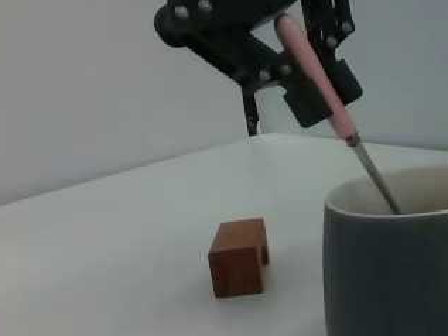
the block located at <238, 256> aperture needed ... 39 mm.
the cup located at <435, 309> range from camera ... 346 mm.
